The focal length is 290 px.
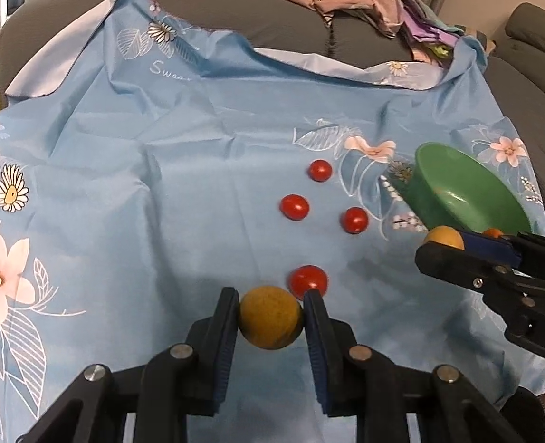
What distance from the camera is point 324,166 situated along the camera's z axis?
0.353 metres

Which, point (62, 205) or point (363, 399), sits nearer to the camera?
point (363, 399)

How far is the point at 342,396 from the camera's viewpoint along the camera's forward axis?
0.212 ft

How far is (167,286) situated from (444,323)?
25.1cm

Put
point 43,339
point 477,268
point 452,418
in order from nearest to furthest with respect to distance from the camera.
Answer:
1. point 452,418
2. point 477,268
3. point 43,339

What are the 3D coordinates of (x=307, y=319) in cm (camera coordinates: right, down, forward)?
(1.3, 3.6, 10.3)

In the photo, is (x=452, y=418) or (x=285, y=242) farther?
(x=285, y=242)

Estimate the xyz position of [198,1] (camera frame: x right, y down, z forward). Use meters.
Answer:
(-0.149, -0.443, 0.451)

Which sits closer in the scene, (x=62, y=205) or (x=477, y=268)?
(x=477, y=268)

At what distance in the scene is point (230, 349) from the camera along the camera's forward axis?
0.091 metres

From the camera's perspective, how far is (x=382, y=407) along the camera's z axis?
2.19 inches

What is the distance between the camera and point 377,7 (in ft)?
1.787

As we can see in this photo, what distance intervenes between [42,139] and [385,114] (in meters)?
0.584

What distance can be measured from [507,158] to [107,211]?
2.872 ft

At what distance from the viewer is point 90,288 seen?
7.87 inches

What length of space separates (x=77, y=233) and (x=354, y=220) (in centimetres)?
27.7

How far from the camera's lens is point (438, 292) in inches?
9.76

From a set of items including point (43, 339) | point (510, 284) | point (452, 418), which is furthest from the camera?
point (43, 339)

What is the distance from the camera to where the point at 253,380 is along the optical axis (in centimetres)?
17.3

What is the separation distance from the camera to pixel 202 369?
72 millimetres

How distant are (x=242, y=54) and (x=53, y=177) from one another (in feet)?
1.423

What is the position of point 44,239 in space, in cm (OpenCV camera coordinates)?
(-21.2, 1.6, 21.0)

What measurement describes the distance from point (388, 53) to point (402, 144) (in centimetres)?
34.8
